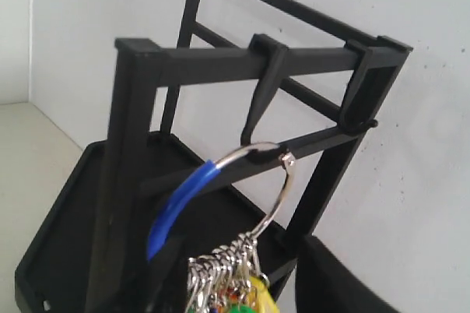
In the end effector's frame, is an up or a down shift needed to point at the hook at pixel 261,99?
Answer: up
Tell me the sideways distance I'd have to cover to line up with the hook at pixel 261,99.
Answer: right: 7 mm
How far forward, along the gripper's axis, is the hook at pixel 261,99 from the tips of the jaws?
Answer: 64 mm
